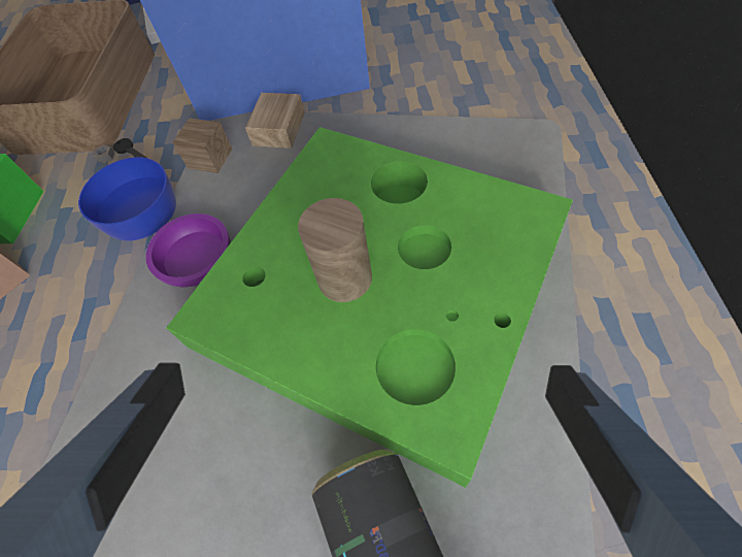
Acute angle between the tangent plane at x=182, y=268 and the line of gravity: 90 deg
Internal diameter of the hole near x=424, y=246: 0.038 meters
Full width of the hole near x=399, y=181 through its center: 0.045 meters
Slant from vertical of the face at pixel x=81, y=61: 90 deg
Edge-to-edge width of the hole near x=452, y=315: 0.008 meters
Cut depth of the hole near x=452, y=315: 0.004 meters
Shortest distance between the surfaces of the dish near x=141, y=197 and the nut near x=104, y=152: 0.049 meters
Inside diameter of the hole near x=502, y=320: 0.011 meters
